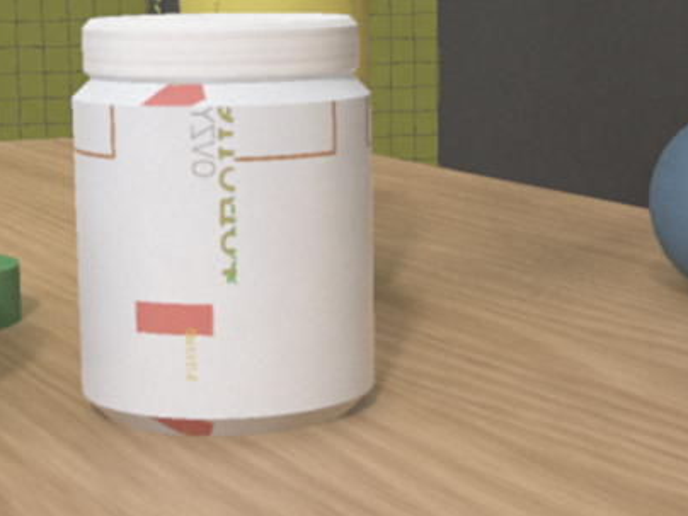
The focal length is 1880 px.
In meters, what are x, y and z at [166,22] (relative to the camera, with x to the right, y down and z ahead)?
(-0.043, -0.057, 0.458)

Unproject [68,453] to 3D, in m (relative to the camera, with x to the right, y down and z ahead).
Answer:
(-0.067, 0.048, 0.460)

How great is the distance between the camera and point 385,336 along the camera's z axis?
0.593 meters

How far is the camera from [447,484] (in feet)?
1.404

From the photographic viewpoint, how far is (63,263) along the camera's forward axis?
743mm

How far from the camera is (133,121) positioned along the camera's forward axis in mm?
461

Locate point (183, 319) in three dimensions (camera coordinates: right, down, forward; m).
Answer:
(-0.040, 0.015, 0.464)

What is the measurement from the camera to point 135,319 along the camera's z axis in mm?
469

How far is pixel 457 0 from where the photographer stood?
4.408 feet

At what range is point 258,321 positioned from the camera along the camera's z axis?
0.464 m

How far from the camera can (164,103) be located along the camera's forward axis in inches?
18.00

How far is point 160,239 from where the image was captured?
462mm
